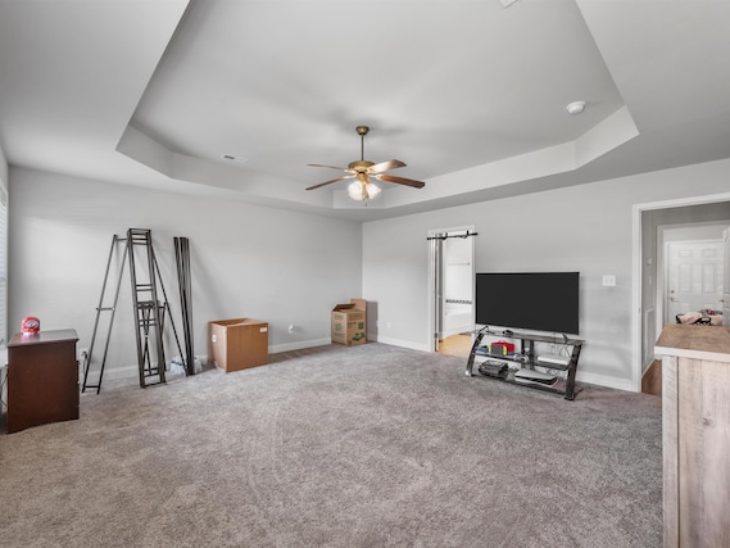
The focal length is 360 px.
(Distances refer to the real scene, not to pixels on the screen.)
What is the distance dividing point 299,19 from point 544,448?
10.6ft

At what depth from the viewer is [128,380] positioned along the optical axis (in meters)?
4.40

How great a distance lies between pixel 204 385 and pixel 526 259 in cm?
433

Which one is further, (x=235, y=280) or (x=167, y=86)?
(x=235, y=280)

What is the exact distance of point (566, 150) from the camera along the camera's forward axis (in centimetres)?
380

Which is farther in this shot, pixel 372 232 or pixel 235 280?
pixel 372 232

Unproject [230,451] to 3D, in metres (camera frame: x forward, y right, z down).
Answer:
(2.63, -0.97, 1.28)

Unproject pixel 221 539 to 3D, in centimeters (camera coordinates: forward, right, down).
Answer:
(174, -68, 127)

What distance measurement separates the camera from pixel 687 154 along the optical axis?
325 centimetres

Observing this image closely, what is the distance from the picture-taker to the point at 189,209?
5085 millimetres

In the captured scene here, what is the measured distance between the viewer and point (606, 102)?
2868mm

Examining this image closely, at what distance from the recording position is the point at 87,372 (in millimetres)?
4185

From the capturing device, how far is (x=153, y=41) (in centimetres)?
186

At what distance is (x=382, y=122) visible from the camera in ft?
10.9

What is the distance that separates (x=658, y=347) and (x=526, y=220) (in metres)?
3.89

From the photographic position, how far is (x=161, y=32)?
5.88 ft

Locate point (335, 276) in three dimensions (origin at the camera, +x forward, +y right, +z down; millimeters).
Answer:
(6767, -539, 47)

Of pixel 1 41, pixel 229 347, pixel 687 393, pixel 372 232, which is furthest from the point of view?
pixel 372 232

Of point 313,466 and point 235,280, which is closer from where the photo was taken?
point 313,466

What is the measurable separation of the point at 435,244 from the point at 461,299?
8.58 feet

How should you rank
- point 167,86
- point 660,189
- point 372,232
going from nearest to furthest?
point 167,86 < point 660,189 < point 372,232

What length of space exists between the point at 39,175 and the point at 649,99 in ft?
18.7

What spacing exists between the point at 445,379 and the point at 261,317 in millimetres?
3078
